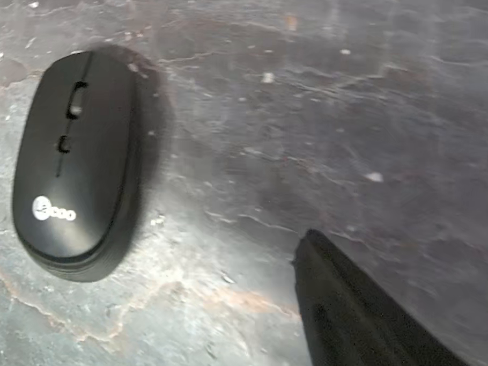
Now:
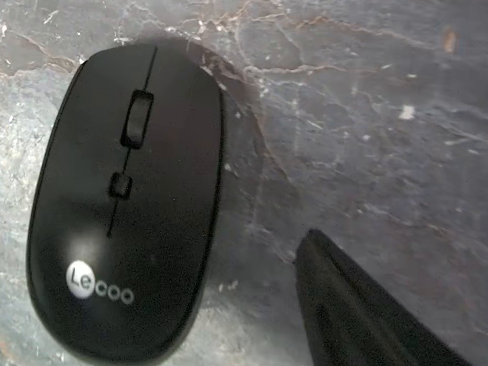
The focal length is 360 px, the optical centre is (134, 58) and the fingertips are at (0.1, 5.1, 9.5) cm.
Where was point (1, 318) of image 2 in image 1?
[7, 264]
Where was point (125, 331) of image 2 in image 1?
[71, 238]
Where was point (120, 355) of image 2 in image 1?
[70, 256]
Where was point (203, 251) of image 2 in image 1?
[121, 179]
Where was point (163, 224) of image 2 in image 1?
[93, 164]
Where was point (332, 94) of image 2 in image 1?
[217, 71]
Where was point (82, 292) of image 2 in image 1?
[43, 216]
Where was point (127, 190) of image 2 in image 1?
[70, 146]
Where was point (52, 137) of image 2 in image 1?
[26, 120]
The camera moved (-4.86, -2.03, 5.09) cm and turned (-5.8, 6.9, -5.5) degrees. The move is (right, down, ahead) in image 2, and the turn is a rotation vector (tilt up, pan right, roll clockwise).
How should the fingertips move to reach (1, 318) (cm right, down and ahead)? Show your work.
Match in image 1: (7, 264)
Lens distortion: small
Corrected for the turn = (7, 264) rotated by (5.8, -6.9, 5.5) degrees = (-54, 213)
Parallax in y = 213 - 318 = -105 px
Pixels from centre = 213 - 58 = 155 px
Depth = (focal length * move down - pixels from centre * move ahead) / parallax = (360 * (-2.03) - 155 * 5.09) / (-105) = (-730.8 - 788.95) / (-105) = -1519.75 / (-105) = 14.5 cm
Right of the camera ~ -5.4 cm
Down from the camera ~ 9.8 cm
From the fingertips = (right, down, depth) - fingertips = (-5.4, 9.8, 14.5) - (0.1, 5.1, 9.5) = (-5.5, 4.7, 5.0) cm
Between the fingers? no
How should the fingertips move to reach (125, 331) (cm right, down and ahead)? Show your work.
Match in image 1: (71, 238)
Lens distortion: small
Corrected for the turn = (71, 238) rotated by (5.8, -6.9, 5.5) degrees = (14, 191)
Parallax in y = 191 - 331 = -140 px
Pixels from centre = 191 - 58 = 133 px
Depth = (focal length * move down - pixels from centre * move ahead) / parallax = (360 * (-2.03) - 133 * 5.09) / (-140) = (-730.8 - 676.97) / (-140) = -1407.77 / (-140) = 10.1 cm
Right of the camera ~ -0.3 cm
Down from the camera ~ 7.2 cm
From the fingertips = (right, down, depth) - fingertips = (-0.3, 7.2, 10.1) - (0.1, 5.1, 9.5) = (-0.4, 2.1, 0.6) cm
Between the fingers? no
